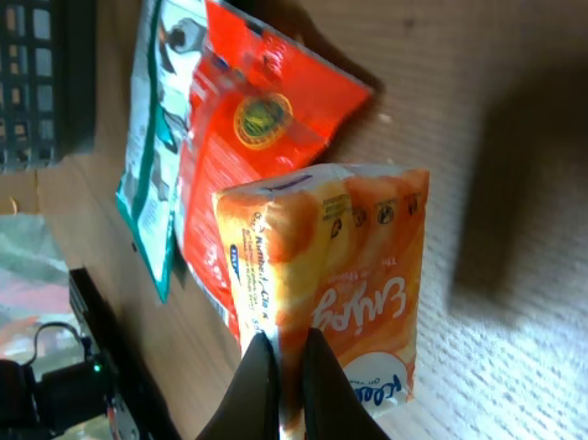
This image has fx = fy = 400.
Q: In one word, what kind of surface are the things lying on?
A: Table
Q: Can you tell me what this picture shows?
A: A dark gripper is reaching toward an orange packet on a wooden-looking surface, with a red packet and a white and teal one beside it and part of a dark basket at the top left.
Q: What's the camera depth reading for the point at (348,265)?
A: About 3.6 inches
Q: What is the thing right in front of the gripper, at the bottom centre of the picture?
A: It is a shiny orange packet with white writing on it.
